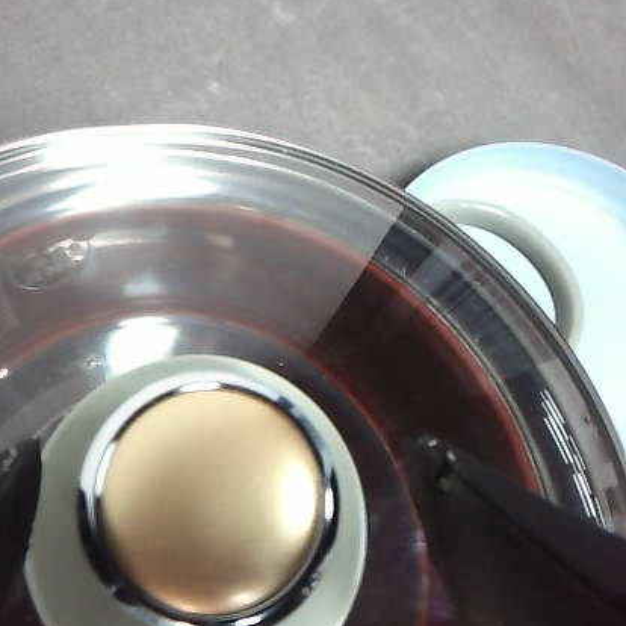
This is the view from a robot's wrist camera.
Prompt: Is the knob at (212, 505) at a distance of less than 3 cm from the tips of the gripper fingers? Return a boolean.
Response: True

